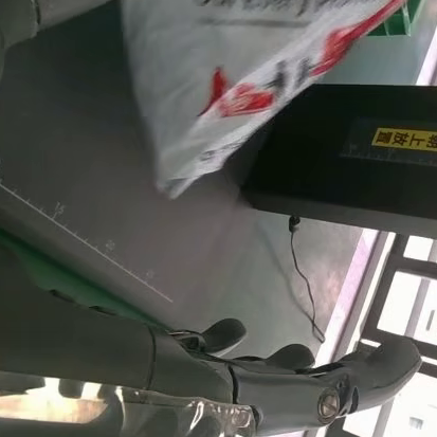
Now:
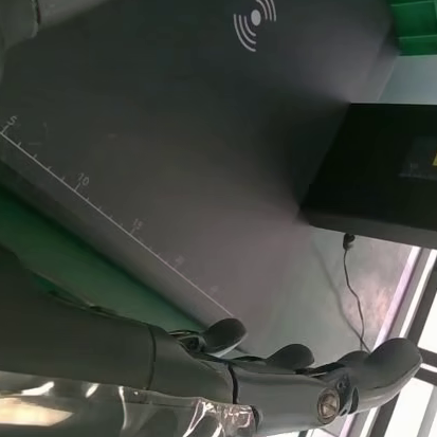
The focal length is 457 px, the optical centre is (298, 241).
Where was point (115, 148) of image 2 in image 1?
[30, 128]
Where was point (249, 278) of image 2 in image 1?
[189, 263]
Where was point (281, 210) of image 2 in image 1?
[221, 192]
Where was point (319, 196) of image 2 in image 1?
[259, 178]
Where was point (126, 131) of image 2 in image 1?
[42, 110]
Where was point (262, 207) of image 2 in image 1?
[200, 190]
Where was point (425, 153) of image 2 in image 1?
[365, 134]
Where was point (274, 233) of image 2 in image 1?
[215, 216]
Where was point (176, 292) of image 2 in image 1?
[108, 279]
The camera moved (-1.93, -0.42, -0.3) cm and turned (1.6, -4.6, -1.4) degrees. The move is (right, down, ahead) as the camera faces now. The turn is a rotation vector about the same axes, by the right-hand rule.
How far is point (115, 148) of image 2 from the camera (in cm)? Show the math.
In image 1: (30, 128)
Lens distortion: small
Corrected for the turn = (30, 128) rotated by (-1.6, 4.6, 1.4) degrees = (81, 140)
Shift in x = 81 − 115 = -34 px
Pixels from centre = 81 − 298 = -217 px
Depth = (focal length × move right − pixels from centre × move ahead) / shift = (457 × (-1.93) − (-217) × (-0.3)) / (-34) = (-882.01 − 65.1) / (-34) = -947.11 / (-34) = 27.9 cm
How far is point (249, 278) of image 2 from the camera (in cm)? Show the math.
In image 1: (189, 263)
Lens distortion: small
Corrected for the turn = (189, 263) rotated by (-1.6, 4.6, 1.4) degrees = (226, 273)
Shift in x = 226 − 249 = -23 px
Pixels from centre = 226 − 298 = -72 px
Depth = (focal length × move right − pixels from centre × move ahead) / shift = (457 × (-1.93) − (-72) × (-0.3)) / (-23) = (-882.01 − 21.6) / (-23) = -903.61 / (-23) = 39.3 cm
